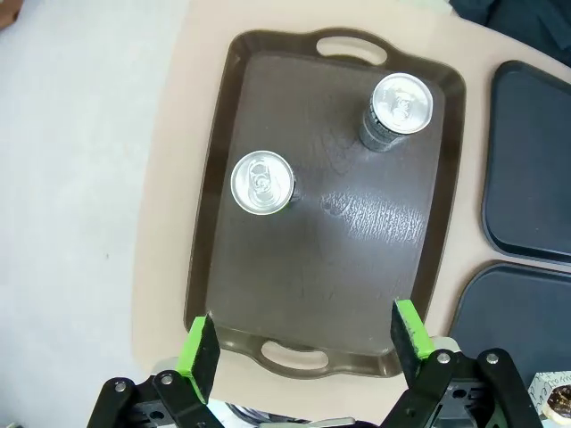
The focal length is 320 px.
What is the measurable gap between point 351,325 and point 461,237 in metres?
0.17

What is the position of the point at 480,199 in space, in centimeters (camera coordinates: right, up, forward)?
(23.5, 3.9, 35.4)

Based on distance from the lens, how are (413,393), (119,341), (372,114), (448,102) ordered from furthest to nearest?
1. (119,341)
2. (448,102)
3. (372,114)
4. (413,393)

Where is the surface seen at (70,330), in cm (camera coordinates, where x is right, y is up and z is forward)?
(-36.6, -16.6, 42.8)

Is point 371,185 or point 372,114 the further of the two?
point 371,185

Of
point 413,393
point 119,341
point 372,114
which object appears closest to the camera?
point 413,393

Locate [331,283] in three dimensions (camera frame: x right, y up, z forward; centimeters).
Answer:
(4.7, -6.4, 37.8)

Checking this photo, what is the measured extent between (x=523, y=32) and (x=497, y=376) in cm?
50.0

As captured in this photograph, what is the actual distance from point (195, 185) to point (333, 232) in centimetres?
17.4

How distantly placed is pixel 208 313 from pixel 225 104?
0.846 ft

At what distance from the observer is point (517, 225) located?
35.2 centimetres

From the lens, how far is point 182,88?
362 millimetres

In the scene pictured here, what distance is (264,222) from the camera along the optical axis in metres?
0.37

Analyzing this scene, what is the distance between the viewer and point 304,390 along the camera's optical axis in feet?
1.33

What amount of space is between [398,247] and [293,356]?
18.7cm

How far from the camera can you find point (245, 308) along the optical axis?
0.39 meters

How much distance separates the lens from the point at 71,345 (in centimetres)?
43.3

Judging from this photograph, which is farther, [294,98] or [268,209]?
[294,98]

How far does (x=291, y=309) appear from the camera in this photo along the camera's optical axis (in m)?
0.39

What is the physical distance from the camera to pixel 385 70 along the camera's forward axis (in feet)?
1.12

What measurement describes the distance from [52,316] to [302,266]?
43.8 cm

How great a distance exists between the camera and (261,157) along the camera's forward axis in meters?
0.25

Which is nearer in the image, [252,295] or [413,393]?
[413,393]
